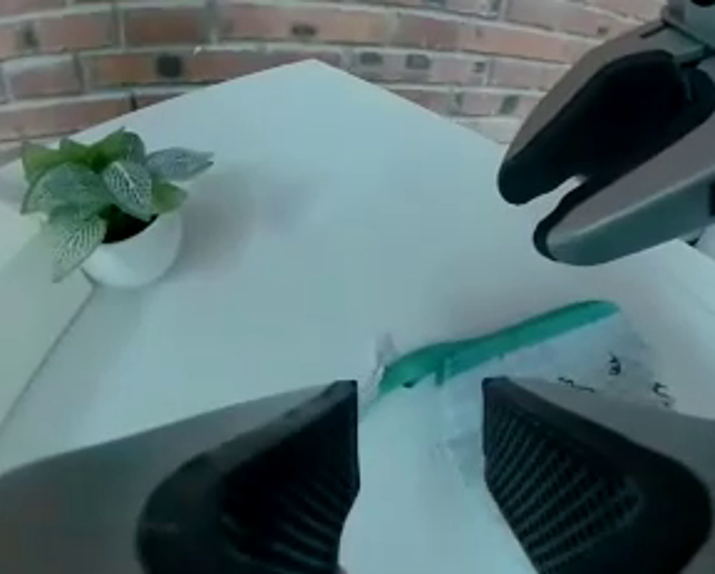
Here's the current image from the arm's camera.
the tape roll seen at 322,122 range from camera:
no tape roll in view
the surface at 323,351 camera range:
206 mm
pixel of the teal zipper:
500,336
